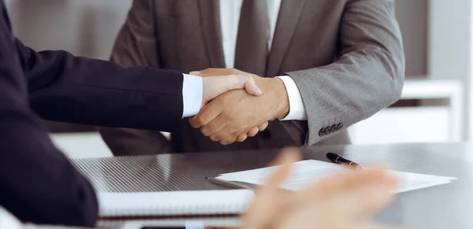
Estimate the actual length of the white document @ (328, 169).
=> 1.0 ft
